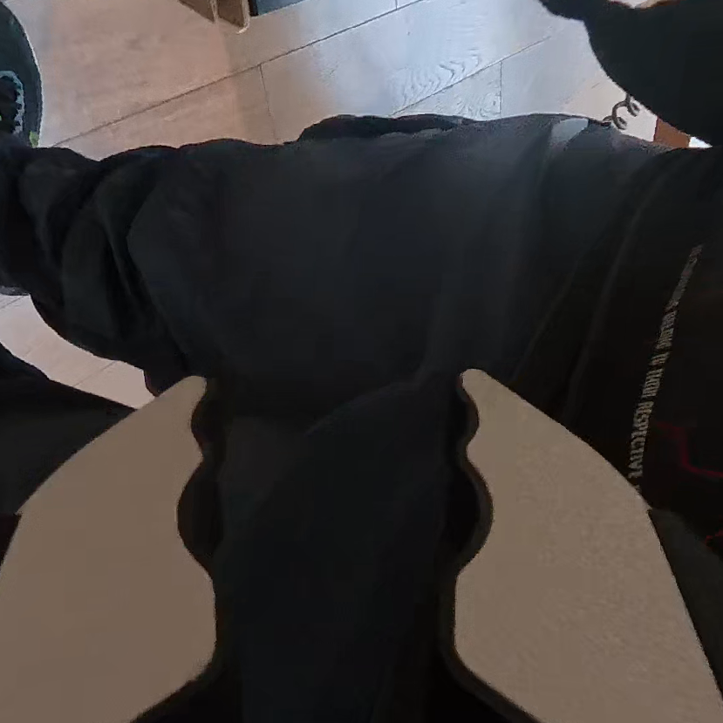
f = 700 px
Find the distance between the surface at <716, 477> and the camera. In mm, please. Maybe 181 mm.
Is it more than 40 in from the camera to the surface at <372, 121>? No.
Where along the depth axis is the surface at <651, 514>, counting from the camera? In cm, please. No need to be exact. That's 9 cm.
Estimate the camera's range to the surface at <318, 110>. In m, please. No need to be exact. 1.24 m, roughly.
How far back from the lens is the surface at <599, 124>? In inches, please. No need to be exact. Around 15 in.
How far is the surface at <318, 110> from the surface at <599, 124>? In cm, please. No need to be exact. Approximately 93 cm.
